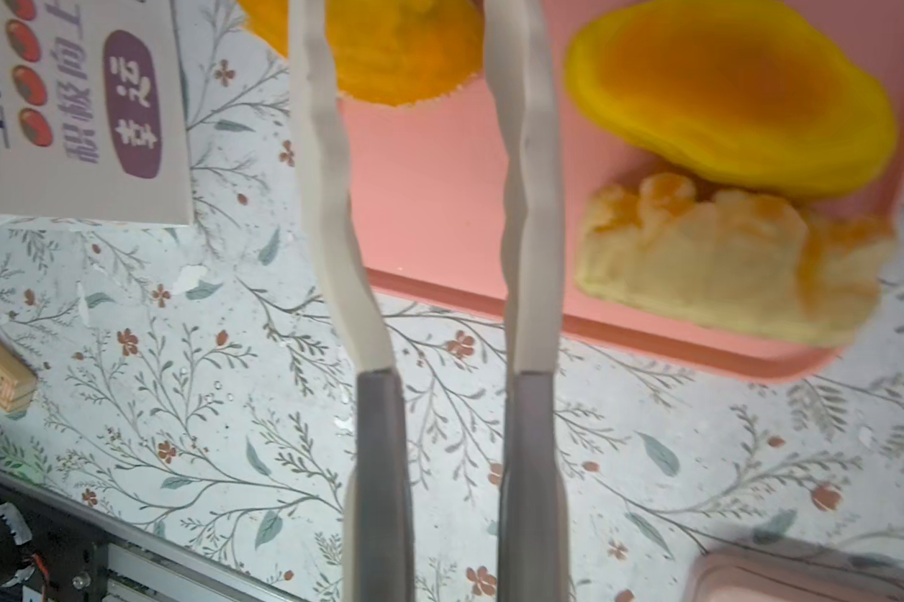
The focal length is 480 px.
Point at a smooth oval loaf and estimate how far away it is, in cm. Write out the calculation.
Pixel: (714, 78)
Edges: (595, 20), (889, 159)
Apparent span = √((889 - 595)² + (159 - 20)²) = 325 px
Real span ≈ 11.7 cm
Distance from the camera = focal length × real span / apparent span = 480 × 11.7 / 325 = 17.3 cm
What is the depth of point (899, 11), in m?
0.19
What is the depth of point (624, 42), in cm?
19.4
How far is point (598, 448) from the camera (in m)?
0.26
